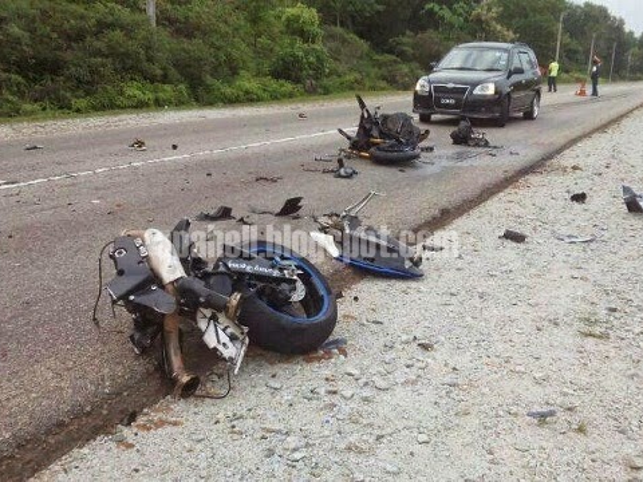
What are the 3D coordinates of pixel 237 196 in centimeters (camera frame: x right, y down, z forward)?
(-94, -50, 696)

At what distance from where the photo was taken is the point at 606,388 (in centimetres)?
315

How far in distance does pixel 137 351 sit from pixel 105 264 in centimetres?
162

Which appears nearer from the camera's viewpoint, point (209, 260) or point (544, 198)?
point (209, 260)

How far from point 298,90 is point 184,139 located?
1375 cm

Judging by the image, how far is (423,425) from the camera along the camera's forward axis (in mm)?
2817

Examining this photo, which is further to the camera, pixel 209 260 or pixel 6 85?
pixel 6 85

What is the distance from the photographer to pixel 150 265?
3.13m

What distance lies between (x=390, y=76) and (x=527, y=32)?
1709 inches

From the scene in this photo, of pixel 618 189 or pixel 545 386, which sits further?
pixel 618 189

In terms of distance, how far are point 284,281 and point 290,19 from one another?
2724cm

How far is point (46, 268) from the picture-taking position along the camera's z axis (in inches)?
179

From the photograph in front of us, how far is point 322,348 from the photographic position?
3515 mm

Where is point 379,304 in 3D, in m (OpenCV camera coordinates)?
(0.39, 0.43, 4.18)

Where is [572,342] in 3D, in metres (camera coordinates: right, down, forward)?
(1.46, 0.59, 3.66)

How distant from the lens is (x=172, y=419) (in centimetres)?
280

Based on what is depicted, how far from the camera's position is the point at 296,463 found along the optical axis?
253 centimetres

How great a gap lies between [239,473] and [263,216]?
12.9ft

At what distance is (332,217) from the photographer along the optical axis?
5570 mm

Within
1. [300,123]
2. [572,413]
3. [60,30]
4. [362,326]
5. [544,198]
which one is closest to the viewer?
[572,413]

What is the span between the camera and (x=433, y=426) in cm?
281

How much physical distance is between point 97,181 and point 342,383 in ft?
17.7

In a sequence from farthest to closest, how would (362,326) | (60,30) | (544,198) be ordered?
(60,30) > (544,198) > (362,326)
